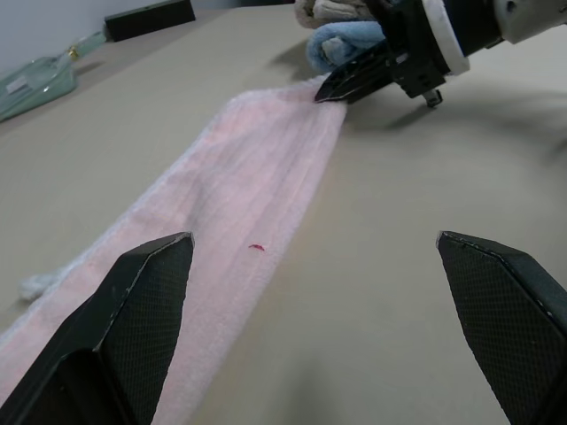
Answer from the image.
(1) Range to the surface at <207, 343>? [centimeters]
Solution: 15.7 cm
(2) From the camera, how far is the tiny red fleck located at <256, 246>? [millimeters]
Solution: 194 mm
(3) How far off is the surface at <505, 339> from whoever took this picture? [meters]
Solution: 0.071 m
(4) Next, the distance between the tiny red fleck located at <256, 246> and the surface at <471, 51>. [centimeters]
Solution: 20.0 cm
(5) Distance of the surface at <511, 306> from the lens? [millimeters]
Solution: 68 mm
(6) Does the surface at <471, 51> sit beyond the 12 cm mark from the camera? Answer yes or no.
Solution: yes
